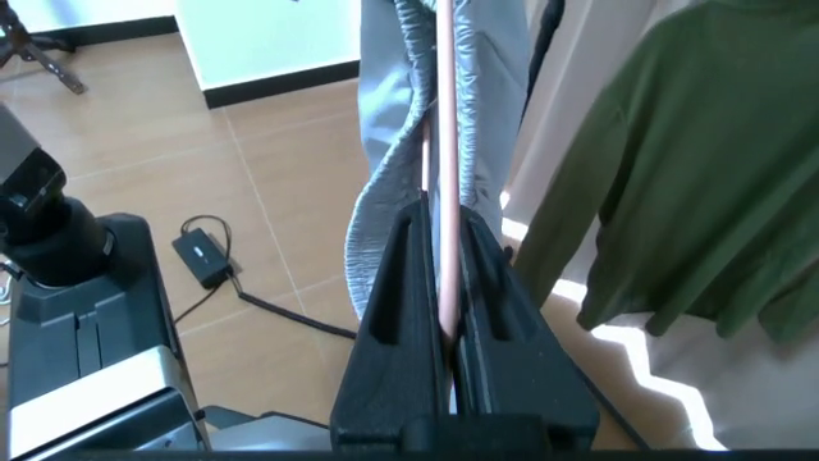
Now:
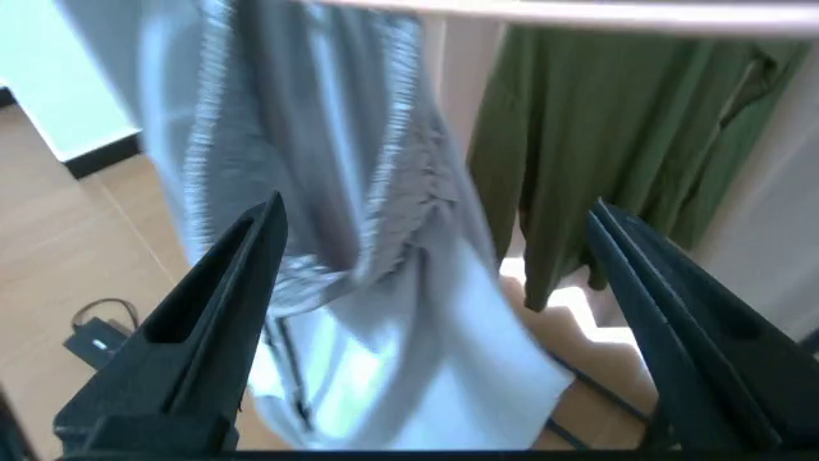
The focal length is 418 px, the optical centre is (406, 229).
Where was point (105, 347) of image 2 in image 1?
[202, 255]
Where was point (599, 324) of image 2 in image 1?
[653, 371]
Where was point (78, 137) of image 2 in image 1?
[223, 71]
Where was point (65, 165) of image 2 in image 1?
[204, 94]
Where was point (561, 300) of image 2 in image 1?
[619, 337]
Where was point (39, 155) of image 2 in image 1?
[183, 81]
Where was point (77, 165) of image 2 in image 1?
[213, 96]
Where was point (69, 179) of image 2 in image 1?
[203, 107]
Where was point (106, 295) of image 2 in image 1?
[211, 212]
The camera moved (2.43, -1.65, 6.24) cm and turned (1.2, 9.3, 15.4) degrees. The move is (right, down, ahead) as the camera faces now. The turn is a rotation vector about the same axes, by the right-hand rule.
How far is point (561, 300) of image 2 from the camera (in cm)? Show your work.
In image 1: (619, 337)
Lens distortion: small
Without the rotation = (619, 337) rotated by (-1.2, -9.3, -15.4) degrees = (561, 291)
Parallax in y = 291 - 300 = -9 px, too small to triangulate
Depth ≈ 111.0 cm
